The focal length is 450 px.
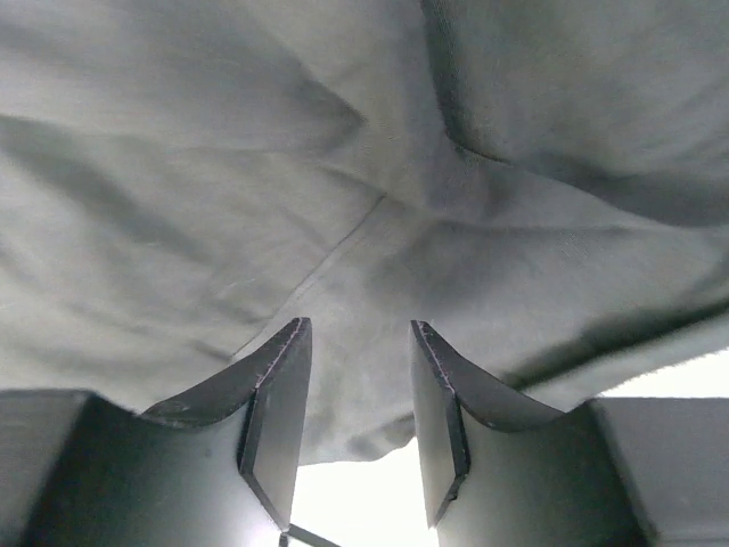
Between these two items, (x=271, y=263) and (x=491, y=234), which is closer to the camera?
(x=491, y=234)

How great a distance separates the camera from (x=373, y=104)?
13.1cm

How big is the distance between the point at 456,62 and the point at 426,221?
5.1 centimetres

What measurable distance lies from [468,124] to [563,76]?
1.06 inches

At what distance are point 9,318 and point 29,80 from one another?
5.26 inches

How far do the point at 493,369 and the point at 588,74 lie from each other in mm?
124

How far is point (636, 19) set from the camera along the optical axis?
0.108m

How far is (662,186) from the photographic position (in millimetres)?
131

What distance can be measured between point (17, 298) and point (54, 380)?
5.6 cm

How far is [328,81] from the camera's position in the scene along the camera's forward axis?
13.0 cm

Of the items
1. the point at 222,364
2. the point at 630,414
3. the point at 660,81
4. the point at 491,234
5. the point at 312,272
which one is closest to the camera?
the point at 630,414

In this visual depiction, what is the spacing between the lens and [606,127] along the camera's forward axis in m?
0.124

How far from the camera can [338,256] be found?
0.558 feet

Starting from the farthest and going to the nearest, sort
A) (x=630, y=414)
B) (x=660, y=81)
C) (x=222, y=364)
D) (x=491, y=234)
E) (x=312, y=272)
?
(x=222, y=364), (x=312, y=272), (x=491, y=234), (x=660, y=81), (x=630, y=414)

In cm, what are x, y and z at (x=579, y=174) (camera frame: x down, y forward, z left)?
(-2.9, 13.3, -6.4)

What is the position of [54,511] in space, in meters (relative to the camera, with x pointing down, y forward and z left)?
(0.018, 0.034, 0.024)

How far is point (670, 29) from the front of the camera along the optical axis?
0.108 metres

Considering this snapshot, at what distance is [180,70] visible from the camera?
13.2 centimetres

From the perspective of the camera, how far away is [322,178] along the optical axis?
0.492 feet

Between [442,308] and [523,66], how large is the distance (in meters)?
0.090

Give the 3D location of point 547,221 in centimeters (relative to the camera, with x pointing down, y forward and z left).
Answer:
(-1.7, 14.5, -5.9)

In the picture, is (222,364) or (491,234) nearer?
(491,234)

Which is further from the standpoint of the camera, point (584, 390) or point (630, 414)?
point (584, 390)
